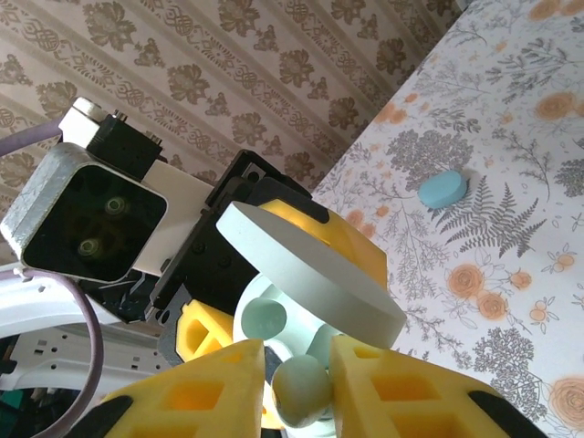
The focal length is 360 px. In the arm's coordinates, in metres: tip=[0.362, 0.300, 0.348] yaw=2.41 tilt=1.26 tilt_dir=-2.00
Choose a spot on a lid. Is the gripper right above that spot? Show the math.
Lid: at (308, 271)
Spot straight below the gripper: (299, 354)
Error right in the image: about 0.020 m
Error up in the image: about 0.010 m
Image right, in the arm's axes = (cos(yaw), sin(yaw)) = (cos(2.41), sin(2.41)) = (-0.744, 0.668)
Image up, in the arm's axes = (-sin(yaw), cos(yaw)) = (-0.668, -0.744)
Move = error right * image right + error up * image up = 0.020 * (-0.744, 0.668) + 0.010 * (-0.668, -0.744) = (-0.022, 0.006) m
Goal = tip + move = (0.362, 0.300) + (-0.022, 0.006) = (0.340, 0.306) m
Length of the move = sqrt((-0.022)^2 + 0.006^2) = 0.023 m
Lined up (within 0.02 m)? 0.023 >= 0.02, so no
